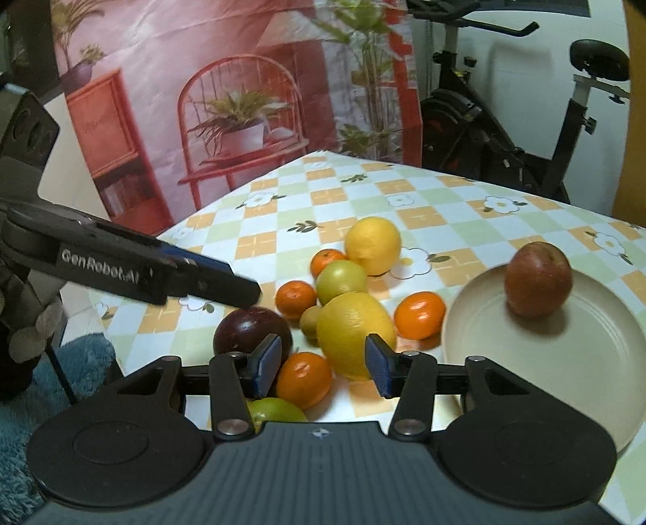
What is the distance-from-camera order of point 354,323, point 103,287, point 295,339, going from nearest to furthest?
point 103,287, point 354,323, point 295,339

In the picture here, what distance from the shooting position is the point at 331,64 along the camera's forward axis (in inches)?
33.58

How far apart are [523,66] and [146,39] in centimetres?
136.9

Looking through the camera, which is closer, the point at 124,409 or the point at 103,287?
the point at 124,409

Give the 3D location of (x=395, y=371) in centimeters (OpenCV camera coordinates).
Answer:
(2.5, 3.6, 9.6)

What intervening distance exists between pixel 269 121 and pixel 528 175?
904 mm

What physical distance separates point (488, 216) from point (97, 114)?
1.000 m

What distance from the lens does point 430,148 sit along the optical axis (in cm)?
120.2

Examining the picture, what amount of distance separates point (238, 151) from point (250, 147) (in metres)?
0.042

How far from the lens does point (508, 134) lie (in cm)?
106.0

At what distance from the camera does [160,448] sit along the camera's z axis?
44 millimetres

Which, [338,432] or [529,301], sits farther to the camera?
[529,301]

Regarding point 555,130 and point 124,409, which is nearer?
point 124,409

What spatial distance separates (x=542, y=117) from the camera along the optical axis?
86.0 centimetres

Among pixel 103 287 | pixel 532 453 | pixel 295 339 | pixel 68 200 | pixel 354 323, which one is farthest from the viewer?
pixel 68 200

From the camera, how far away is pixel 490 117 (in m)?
0.875

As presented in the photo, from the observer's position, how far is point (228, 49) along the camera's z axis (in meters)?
0.704

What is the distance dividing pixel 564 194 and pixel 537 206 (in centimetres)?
65.1

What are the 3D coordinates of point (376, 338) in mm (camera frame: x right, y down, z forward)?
(24, 31, 125)

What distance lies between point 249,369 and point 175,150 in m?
0.917

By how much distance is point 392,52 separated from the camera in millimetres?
893

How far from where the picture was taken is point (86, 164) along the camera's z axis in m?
0.684

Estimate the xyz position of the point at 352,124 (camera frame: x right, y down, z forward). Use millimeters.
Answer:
(113, -511, 1003)
